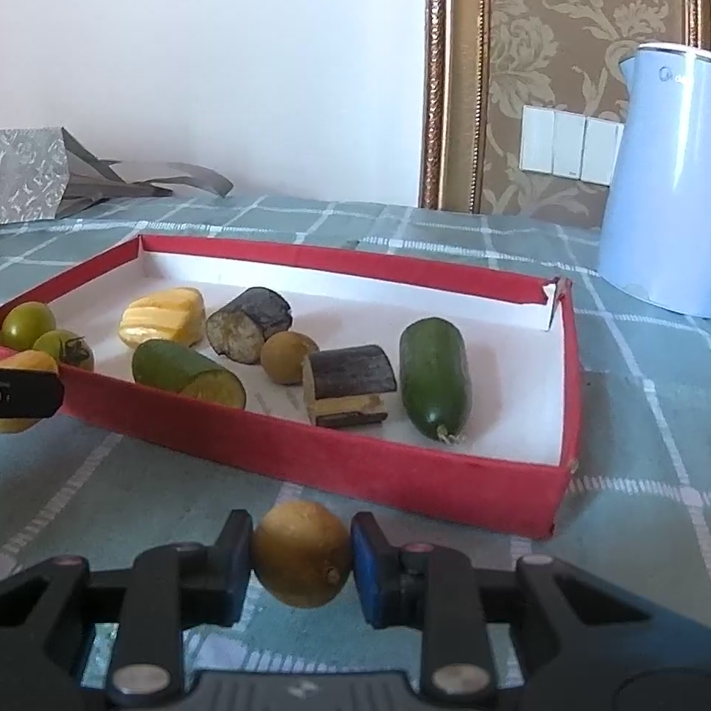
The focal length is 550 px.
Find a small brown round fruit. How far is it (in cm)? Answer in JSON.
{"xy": [300, 546], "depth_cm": 12.5}
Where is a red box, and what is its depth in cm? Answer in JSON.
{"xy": [515, 321], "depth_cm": 32.6}
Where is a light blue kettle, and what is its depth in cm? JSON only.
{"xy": [682, 242], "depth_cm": 36.2}
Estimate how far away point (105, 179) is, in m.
0.66
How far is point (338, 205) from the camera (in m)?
0.63
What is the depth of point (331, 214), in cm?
58.5
